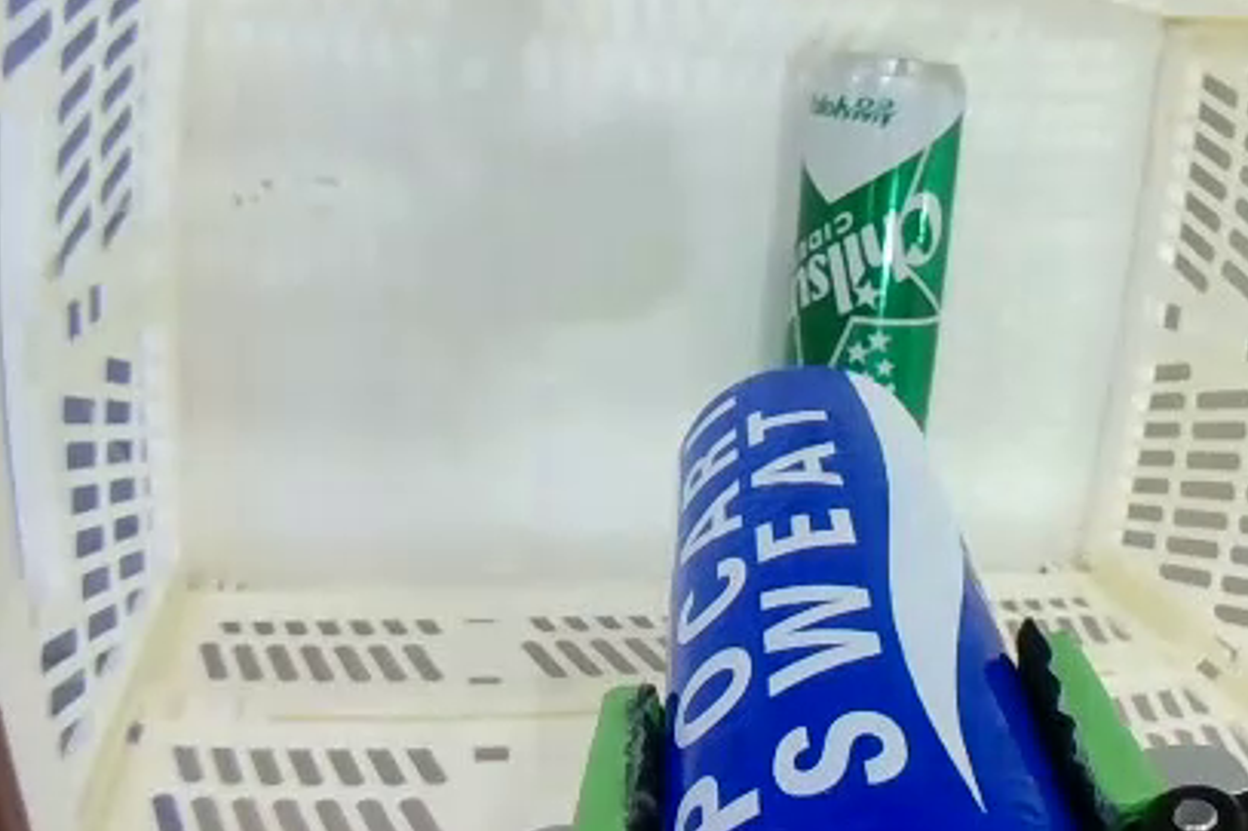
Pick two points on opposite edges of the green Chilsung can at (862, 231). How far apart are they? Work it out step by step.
Actual span ≈ 5.0 cm
Opposite edges: (795, 225), (948, 240)
Apparent span = √((948 - 795)² + (240 - 225)²) = 154 px
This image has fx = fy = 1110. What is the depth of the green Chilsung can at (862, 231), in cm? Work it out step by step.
Depth = focal length · actual span / apparent span = 1110 · 5.0 / 154 = 36.0 cm
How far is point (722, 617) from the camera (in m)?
0.140
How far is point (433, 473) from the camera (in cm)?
37.8
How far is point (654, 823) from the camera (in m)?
0.118
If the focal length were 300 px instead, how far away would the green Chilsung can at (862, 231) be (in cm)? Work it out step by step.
Depth = focal length · actual span / apparent span = 300 · 5.0 / 154 = 9.7 cm
